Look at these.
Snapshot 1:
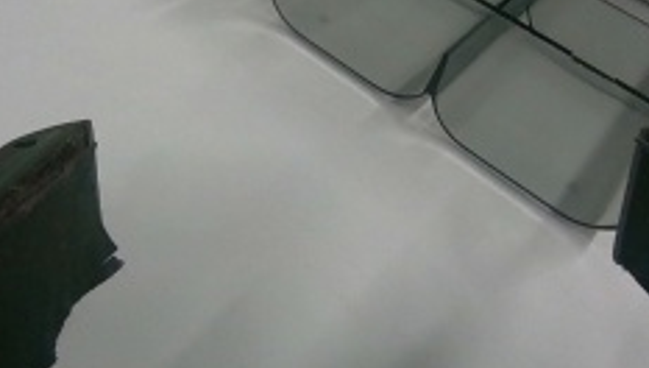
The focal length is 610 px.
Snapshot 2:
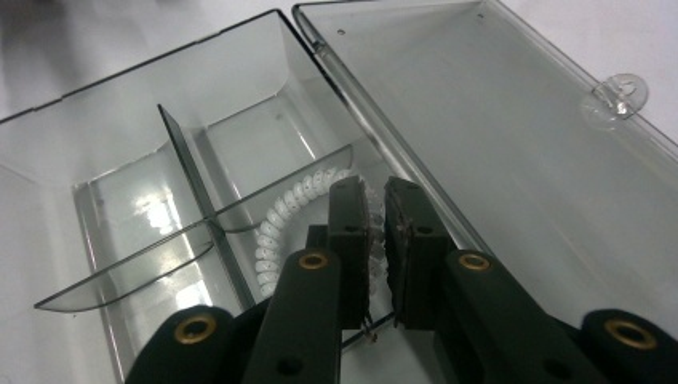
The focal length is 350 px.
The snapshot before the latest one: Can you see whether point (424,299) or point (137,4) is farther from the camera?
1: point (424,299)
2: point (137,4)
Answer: 2
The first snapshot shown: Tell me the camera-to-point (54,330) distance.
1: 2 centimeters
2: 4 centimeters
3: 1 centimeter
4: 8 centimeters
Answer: 4
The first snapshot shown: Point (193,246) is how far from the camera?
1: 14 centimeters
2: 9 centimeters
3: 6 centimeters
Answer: 1
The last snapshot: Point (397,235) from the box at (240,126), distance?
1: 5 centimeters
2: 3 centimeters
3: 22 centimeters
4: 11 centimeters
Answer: 4
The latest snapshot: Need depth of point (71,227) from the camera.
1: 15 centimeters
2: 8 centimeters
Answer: 1
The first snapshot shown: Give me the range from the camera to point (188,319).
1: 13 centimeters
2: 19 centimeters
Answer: 1
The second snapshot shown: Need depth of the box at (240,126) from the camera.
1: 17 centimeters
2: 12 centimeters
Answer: 1
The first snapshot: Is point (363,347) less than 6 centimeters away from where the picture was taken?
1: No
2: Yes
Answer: 1
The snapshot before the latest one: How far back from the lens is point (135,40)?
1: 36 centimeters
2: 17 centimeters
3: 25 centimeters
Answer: 2
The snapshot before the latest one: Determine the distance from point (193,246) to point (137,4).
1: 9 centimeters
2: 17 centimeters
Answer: 1
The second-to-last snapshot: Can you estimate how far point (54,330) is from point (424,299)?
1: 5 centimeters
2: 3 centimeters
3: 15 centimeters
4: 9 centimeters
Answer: 4
